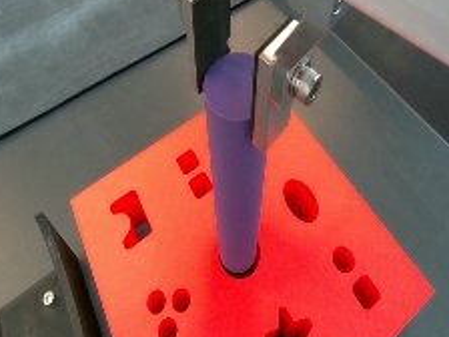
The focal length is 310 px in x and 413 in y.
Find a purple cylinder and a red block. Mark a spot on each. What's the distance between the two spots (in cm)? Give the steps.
Purple cylinder: at (237, 165), depth ≈ 15.9 cm
Red block: at (331, 281), depth ≈ 25.2 cm
Offset across the image ≈ 10.8 cm
Depth offset = 25.2 - 15.9 = 9.3 cm
Total distance = √(offset across the image² + depth offset²) = √(10.8² + 9.3²) = 14.3 cm
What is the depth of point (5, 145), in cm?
38.6
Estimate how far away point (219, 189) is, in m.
0.182
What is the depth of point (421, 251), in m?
0.313
